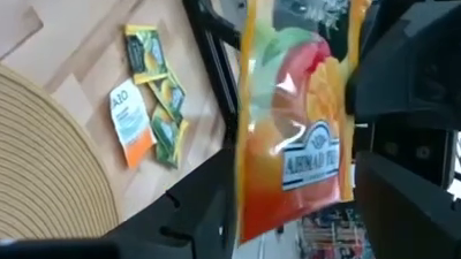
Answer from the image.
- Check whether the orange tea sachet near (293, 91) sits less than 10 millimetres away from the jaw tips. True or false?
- false
